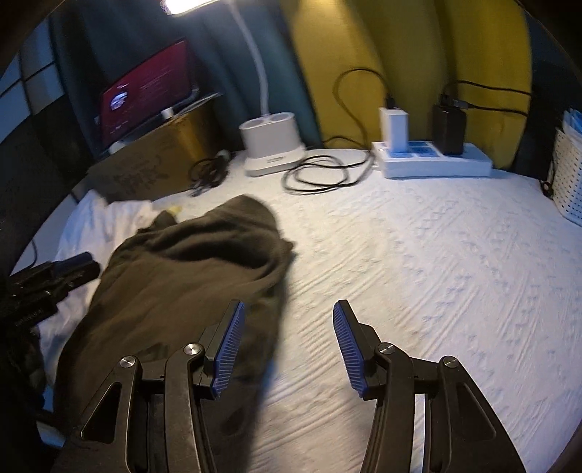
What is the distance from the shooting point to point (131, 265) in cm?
22.0

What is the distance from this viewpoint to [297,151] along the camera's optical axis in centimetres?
35.4

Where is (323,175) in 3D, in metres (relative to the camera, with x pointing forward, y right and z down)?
(0.302, 0.048, -0.105)

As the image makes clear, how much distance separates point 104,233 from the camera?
0.28 m

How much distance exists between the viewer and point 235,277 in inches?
6.75

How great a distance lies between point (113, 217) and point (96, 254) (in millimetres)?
71

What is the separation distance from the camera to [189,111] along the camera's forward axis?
29.2 centimetres

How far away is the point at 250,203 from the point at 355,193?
13.7 cm

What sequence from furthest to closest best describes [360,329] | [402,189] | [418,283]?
1. [402,189]
2. [418,283]
3. [360,329]

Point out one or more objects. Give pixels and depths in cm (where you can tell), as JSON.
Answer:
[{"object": "white power strip", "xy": [436, 162], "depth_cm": 23.6}, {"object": "garment", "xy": [189, 276], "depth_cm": 19.1}, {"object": "coiled black cable", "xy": [320, 174]}, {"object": "yellow curtain", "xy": [400, 54]}]

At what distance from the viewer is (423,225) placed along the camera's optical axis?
0.20m

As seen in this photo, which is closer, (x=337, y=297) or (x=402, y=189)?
(x=337, y=297)

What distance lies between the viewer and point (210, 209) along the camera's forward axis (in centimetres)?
30.8

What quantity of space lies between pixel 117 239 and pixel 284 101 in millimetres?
346

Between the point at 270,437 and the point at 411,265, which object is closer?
the point at 270,437

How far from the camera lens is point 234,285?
0.16 m

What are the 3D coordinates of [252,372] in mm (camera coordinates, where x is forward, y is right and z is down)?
(130, -24, 80)

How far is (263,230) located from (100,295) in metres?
0.21
